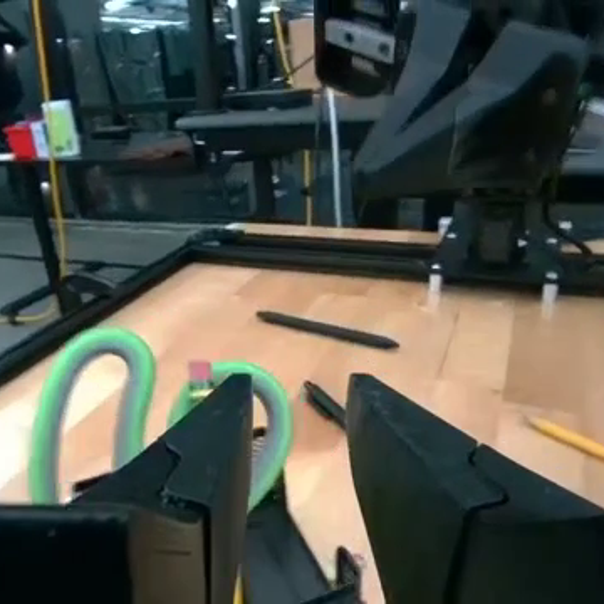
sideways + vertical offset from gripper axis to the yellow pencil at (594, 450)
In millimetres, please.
197 mm right and 137 mm down
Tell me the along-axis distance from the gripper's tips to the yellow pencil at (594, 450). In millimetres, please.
~181 mm
